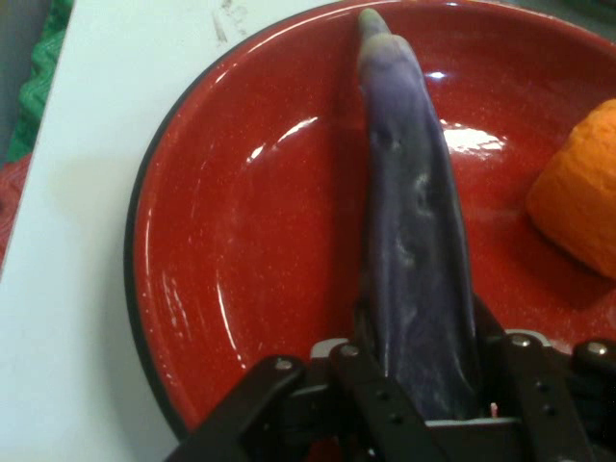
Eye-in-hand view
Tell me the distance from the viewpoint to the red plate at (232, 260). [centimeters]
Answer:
Close to 22.2 centimeters.
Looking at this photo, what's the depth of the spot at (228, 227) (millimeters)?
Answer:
229 millimeters from the camera.
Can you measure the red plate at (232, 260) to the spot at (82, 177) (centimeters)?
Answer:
My estimate is 7.3 centimeters.
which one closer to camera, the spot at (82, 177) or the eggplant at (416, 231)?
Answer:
The eggplant at (416, 231) is closest.
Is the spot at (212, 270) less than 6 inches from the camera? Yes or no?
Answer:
no
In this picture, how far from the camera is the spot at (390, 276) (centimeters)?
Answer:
The camera is 18.5 centimeters from the spot at (390, 276).
